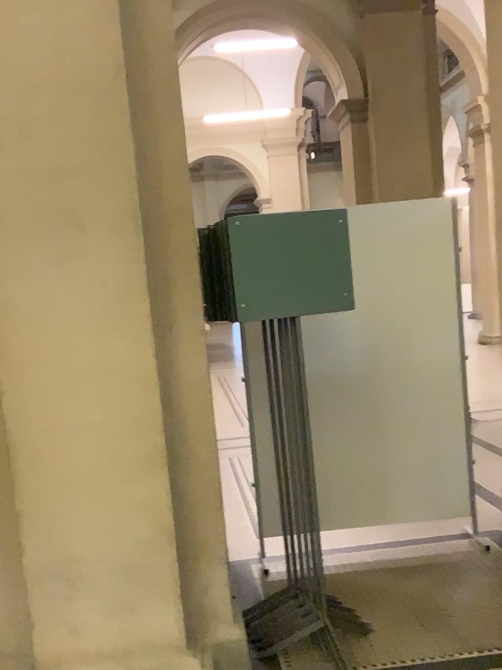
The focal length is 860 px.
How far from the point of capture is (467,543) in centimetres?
471

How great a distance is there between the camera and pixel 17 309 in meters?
2.89

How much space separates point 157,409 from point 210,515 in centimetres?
47

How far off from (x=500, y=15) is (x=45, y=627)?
3768mm

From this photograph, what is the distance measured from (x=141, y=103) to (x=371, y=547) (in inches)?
110

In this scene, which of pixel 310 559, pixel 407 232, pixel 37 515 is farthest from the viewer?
pixel 407 232

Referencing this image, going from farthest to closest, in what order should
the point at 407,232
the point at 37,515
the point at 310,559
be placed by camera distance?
the point at 407,232 > the point at 310,559 > the point at 37,515

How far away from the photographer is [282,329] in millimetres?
3483

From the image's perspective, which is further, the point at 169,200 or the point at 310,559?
the point at 310,559

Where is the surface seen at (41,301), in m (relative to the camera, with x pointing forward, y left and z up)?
(2.88, 0.70, 0.11)

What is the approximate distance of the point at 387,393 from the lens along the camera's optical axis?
476cm

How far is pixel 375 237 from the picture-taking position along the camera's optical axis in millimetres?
4772

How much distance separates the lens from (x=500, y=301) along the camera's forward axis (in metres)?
4.77

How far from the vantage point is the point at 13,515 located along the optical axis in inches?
118

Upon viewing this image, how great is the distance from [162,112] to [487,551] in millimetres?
2973

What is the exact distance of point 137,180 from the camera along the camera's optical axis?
9.71 ft

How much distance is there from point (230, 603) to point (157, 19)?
7.56 feet

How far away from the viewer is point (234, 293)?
3356mm

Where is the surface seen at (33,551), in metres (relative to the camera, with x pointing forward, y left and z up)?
(2.91, 0.75, -0.74)

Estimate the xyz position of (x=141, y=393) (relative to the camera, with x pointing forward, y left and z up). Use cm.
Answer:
(293, 37, -20)

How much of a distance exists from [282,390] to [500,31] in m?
2.45

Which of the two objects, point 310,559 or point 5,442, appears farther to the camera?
point 310,559
